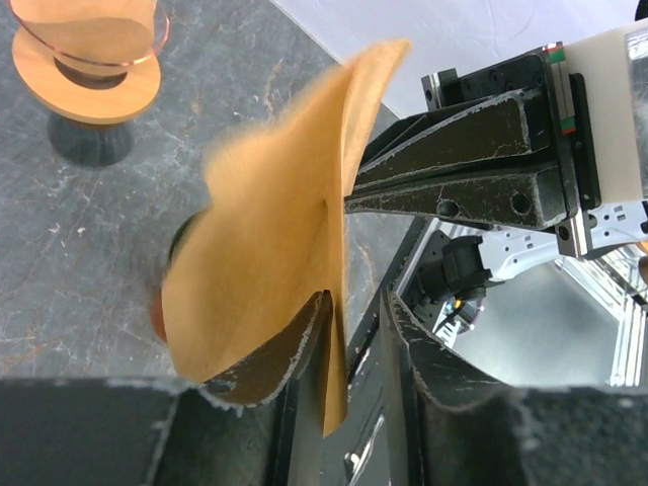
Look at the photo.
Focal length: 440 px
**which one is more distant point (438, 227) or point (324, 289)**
Of point (438, 227) and point (324, 289), the camera is farther from point (438, 227).

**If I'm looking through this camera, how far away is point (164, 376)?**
The z-distance from the camera to point (164, 376) is 504 mm.

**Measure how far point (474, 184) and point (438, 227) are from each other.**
A straight line from point (474, 184) to point (438, 227) would be 601 mm long.

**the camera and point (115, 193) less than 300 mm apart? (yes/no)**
No

